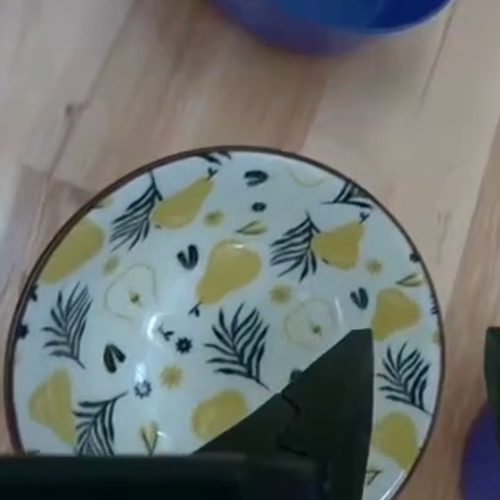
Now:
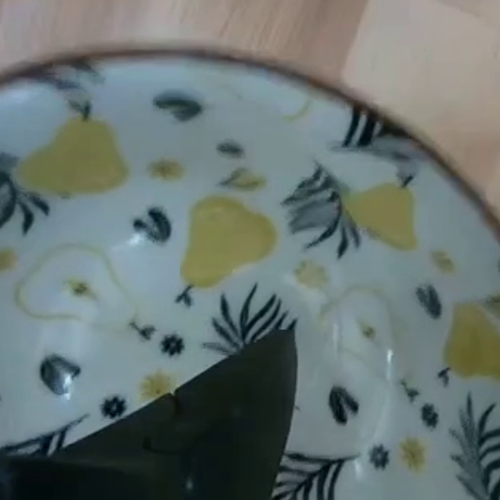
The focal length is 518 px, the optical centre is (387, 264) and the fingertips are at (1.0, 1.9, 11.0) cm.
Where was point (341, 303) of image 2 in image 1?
[299, 312]
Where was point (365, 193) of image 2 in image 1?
[331, 231]
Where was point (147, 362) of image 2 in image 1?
[166, 357]
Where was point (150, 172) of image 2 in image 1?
[204, 219]
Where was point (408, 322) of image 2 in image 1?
[345, 316]
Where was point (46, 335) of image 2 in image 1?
[112, 328]
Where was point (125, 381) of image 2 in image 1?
[151, 370]
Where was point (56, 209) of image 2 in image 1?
[149, 236]
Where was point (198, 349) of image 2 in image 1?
[202, 348]
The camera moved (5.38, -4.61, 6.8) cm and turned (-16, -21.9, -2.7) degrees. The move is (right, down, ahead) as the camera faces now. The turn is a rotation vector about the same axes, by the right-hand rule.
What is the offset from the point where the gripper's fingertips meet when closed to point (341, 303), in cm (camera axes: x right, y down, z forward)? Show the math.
Same point in image 1: (299, 312)
Lens distortion: small
Without the rotation = (299, 312) rotated by (16, 21.9, 2.7) degrees = (502, 165)
Disparity in x = 502 − 341 = 161 px
Pixels from centre = 502 − 387 = 115 px
Depth = (focal length × move right − pixels from centre × move ahead) / disparity = (518 × 5.38 − 115 × 6.8) / 161 = (2786.84 − 782) / 161 = 2004.84 / 161 = 12.5 cm
Right of the camera = (x − centre x) × depth / focal length = (341 − 387) × 12.5 / 518 = -1.1 cm
Down from the camera = (y − centre y) × depth / focal length = (303 − 264) × 12.5 / 518 = 0.9 cm
Offset = (right, down, depth) − fingertips = (-1.1, 0.9, 12.5) − (1.0, 1.9, 11.0) = (-2.1, -1.0, 1.5) cm
Between the fingers? no
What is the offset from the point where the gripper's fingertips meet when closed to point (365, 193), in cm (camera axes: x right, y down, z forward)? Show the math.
Same point in image 1: (331, 231)
Lens distortion: small
Without the rotation = (331, 231) rotated by (16, 21.9, 2.7) degrees = (543, 75)
Disparity in x = 543 − 365 = 178 px
Pixels from centre = 543 − 387 = 156 px
Depth = (focal length × move right − pixels from centre × move ahead) / disparity = (518 × 5.38 − 156 × 6.8) / 178 = (2786.84 − 1060.8) / 178 = 1726.04 / 178 = 9.7 cm
Right of the camera = (x − centre x) × depth / focal length = (365 − 387) × 9.7 / 518 = -0.4 cm
Down from the camera = (y − centre y) × depth / focal length = (193 − 264) × 9.7 / 518 = -1.3 cm
Offset = (right, down, depth) − fingertips = (-0.4, -1.3, 9.7) − (1.0, 1.9, 11.0) = (-1.4, -3.2, -1.3) cm
Between the fingers? no
